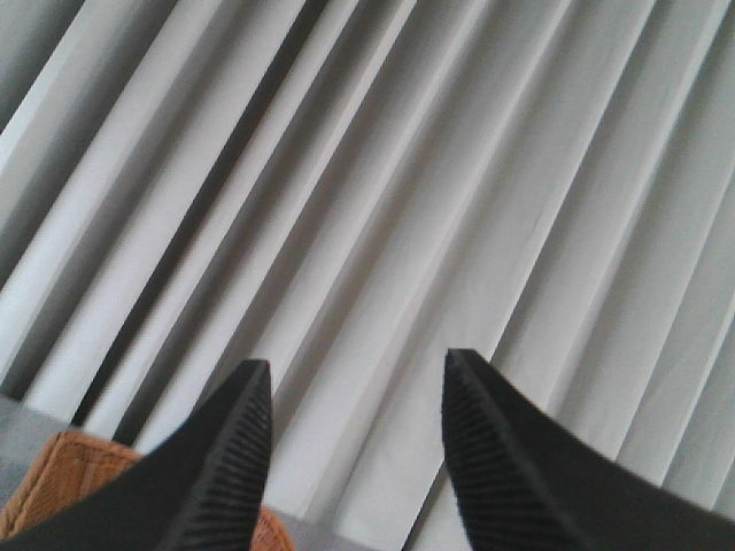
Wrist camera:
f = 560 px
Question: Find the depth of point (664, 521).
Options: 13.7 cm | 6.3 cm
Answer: 6.3 cm

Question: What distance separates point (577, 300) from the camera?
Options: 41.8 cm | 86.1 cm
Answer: 86.1 cm

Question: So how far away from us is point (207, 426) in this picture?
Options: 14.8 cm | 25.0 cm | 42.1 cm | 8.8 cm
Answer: 8.8 cm

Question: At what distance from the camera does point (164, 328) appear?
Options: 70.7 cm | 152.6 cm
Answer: 70.7 cm

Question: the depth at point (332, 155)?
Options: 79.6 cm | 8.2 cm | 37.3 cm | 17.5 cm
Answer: 79.6 cm

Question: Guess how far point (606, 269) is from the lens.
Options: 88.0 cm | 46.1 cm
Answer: 88.0 cm

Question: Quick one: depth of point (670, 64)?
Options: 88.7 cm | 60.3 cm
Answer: 88.7 cm

